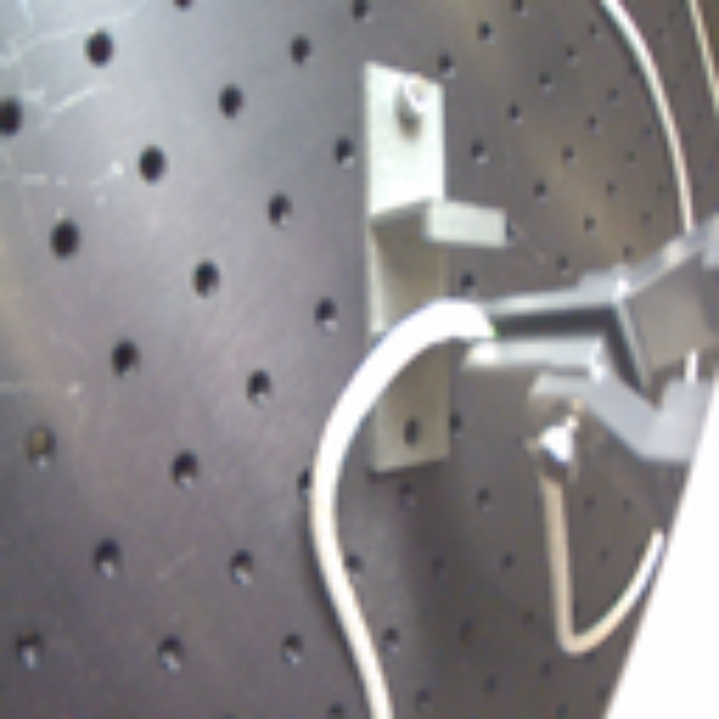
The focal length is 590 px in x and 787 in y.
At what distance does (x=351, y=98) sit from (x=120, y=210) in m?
0.071

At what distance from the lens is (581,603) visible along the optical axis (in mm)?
238

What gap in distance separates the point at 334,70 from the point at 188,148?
48 mm

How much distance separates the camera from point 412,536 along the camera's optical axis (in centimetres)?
17.8

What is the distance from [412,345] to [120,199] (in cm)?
7.5

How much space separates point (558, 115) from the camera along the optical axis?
0.222 meters

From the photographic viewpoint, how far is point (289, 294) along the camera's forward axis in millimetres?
152

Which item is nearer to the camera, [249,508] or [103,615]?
[103,615]

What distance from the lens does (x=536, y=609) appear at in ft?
0.716

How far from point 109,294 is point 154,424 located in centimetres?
2.5

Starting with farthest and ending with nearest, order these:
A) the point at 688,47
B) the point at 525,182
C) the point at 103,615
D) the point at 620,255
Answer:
the point at 688,47 → the point at 620,255 → the point at 525,182 → the point at 103,615

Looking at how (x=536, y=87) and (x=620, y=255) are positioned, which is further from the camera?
(x=620, y=255)

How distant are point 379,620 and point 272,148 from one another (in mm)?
106

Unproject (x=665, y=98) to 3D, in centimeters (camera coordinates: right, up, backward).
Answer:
(16.6, 11.1, -28.6)

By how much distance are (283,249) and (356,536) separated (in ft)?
0.209

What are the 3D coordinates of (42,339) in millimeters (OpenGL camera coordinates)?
(-70, 4, -115)

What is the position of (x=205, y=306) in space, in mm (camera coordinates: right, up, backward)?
(-38, 10, -138)

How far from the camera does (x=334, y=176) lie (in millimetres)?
159

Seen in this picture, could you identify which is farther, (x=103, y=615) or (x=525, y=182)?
(x=525, y=182)

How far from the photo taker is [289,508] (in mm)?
153

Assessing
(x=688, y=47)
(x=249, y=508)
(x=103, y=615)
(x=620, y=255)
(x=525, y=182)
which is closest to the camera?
(x=103, y=615)

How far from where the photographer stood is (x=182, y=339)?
13.5 cm

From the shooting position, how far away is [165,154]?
5.17 inches
